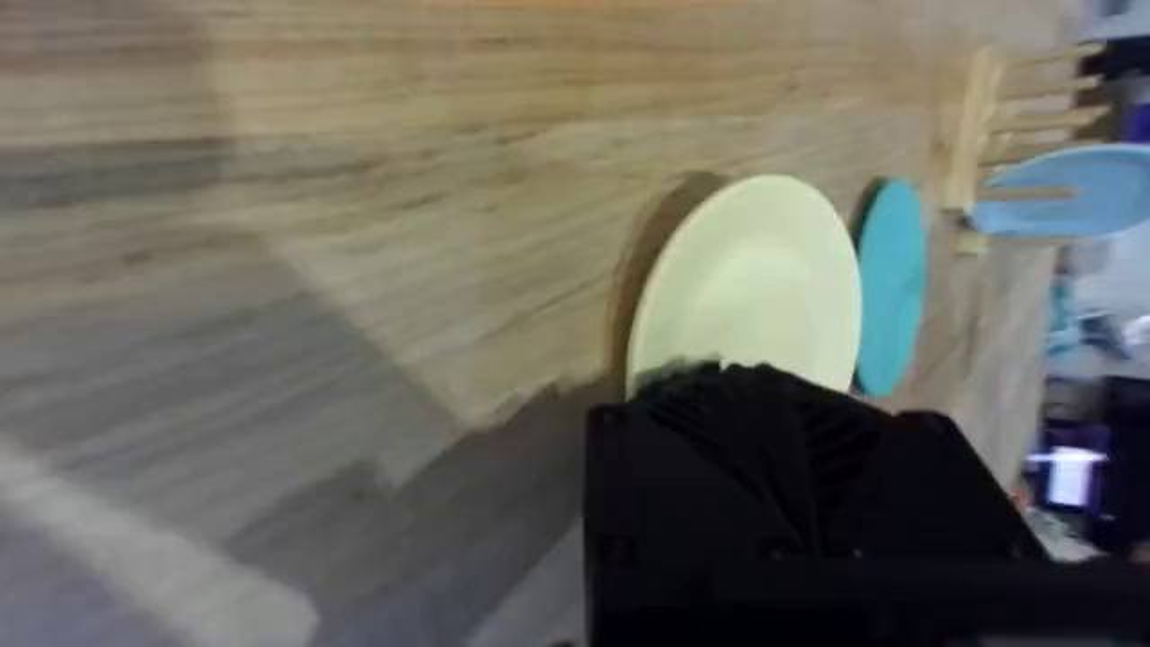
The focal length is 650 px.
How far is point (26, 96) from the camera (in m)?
0.087
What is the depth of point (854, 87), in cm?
30.3
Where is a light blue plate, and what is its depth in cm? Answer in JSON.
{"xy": [892, 241], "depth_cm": 34.9}
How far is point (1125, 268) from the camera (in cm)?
208.0
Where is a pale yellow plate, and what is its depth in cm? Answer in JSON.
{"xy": [751, 293], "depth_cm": 21.2}
